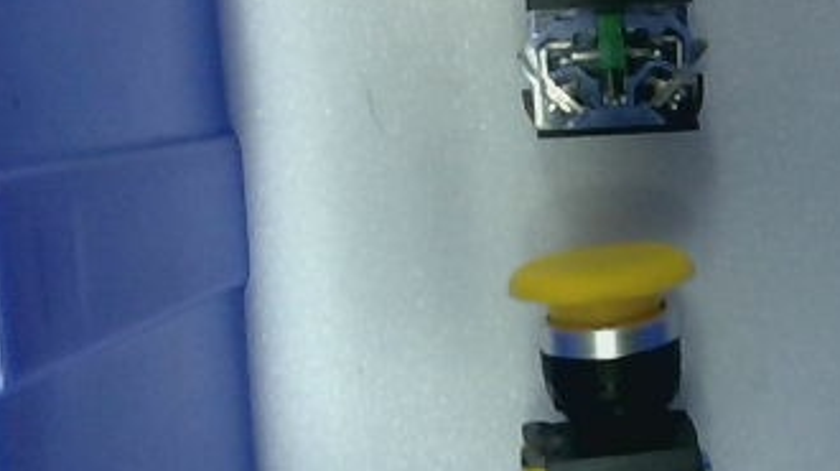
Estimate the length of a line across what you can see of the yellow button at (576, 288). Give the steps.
Actual size ≈ 3.5 cm
Edges: (515, 295), (688, 278)
Size in pixels = √((688 - 515)² + (295 - 278)²) = 174 px
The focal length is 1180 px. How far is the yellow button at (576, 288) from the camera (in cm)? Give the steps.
Depth = focal length · actual size / size in pixels = 1180 · 3.5 / 174 = 23.7 cm
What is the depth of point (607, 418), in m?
0.239
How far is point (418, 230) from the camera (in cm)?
26.3
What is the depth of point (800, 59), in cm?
25.6
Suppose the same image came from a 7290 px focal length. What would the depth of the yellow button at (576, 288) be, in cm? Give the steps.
Depth = focal length · actual size / size in pixels = 7290 · 3.5 / 174 = 146.6 cm
